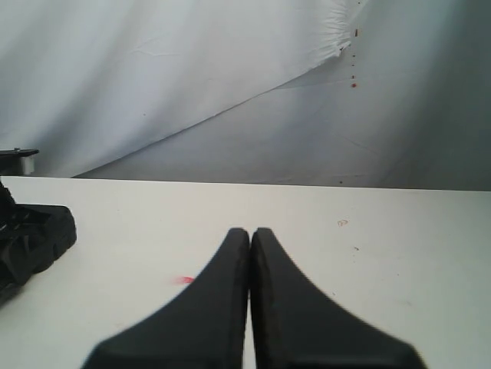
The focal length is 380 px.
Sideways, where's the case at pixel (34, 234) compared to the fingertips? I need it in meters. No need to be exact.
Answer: Roughly 0.25 meters to the left for the case at pixel (34, 234).
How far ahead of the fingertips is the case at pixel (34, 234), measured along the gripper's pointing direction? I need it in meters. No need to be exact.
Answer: Roughly 0.30 meters ahead of the tips.
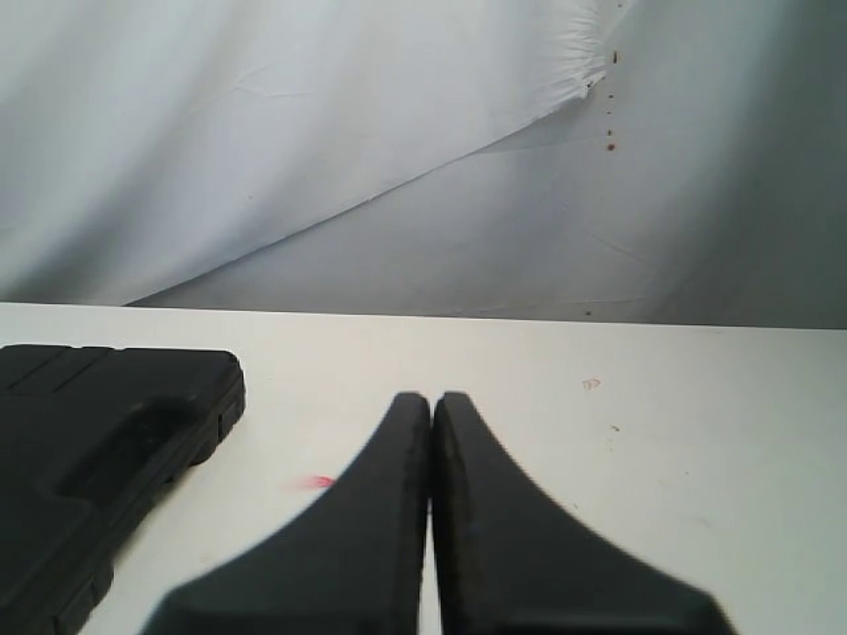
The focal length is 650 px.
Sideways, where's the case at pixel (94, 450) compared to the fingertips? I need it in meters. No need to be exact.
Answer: Roughly 0.21 meters to the left for the case at pixel (94, 450).
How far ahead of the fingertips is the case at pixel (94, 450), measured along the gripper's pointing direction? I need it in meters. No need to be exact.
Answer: Roughly 0.26 meters ahead of the tips.
